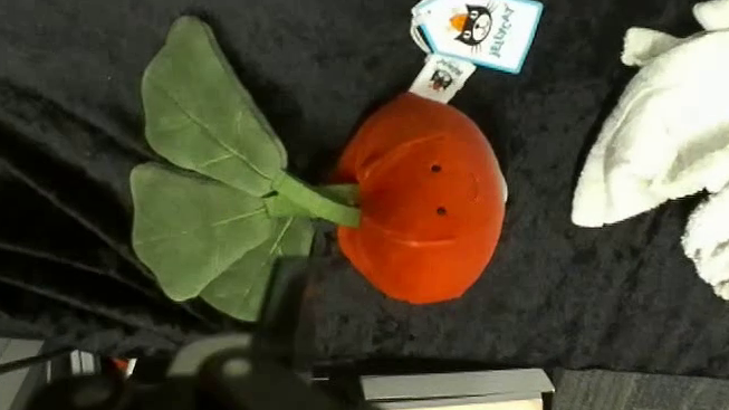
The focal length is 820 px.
Which would the camera see as farther away: the spot at column 633, row 325 or the spot at column 498, row 3? Format: JSON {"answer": "spot at column 633, row 325"}
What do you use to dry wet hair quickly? A hair dryer
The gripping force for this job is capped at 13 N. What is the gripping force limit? The gripping force limit is 13 N.
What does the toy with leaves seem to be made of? It seems to be made of soft plush fabric.
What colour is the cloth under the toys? The cloth is black.
Find the distance between the red toy at column 415, row 201 and the camera. Use millimetres. A rough figure will do. Format: JSON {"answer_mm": 316}
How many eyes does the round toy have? It has two eyes.
